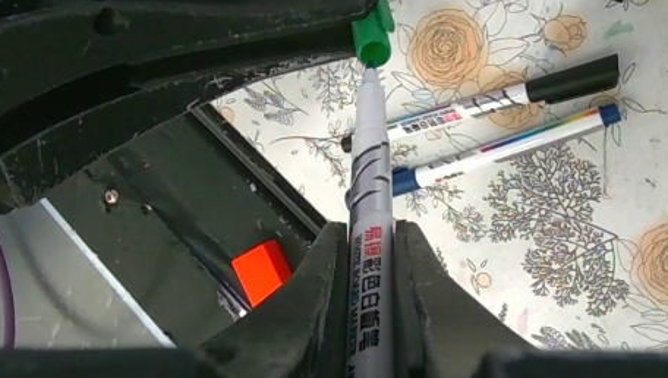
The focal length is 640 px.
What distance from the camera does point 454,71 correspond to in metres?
0.309

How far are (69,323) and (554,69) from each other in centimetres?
36.7

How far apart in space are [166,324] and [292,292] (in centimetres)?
33.7

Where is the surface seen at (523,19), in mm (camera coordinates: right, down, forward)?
(90, -80, 290)

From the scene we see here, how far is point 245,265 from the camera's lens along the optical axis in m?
0.366

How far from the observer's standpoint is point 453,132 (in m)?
0.313

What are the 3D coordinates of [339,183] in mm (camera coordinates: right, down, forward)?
(3, -3, 347)

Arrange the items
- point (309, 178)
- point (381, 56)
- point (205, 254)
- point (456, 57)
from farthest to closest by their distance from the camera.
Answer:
point (205, 254), point (309, 178), point (456, 57), point (381, 56)

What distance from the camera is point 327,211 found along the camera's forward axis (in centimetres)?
35.3

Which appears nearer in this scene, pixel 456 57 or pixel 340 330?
pixel 340 330

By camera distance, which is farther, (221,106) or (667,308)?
(221,106)

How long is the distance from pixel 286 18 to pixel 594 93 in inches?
6.22

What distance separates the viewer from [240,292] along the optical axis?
0.386m

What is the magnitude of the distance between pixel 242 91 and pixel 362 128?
21.3 centimetres

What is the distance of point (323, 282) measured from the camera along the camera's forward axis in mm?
103

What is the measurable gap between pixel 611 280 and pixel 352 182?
18.6 cm

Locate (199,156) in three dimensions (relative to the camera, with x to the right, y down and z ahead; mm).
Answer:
(-80, -20, 388)

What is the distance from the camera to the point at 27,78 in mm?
167

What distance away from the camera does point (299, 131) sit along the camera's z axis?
0.355 meters

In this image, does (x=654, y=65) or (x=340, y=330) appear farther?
(x=654, y=65)

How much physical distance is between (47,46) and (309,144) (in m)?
0.196

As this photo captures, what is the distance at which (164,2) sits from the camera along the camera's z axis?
19.8 cm

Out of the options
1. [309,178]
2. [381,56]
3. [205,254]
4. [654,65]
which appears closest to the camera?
[381,56]
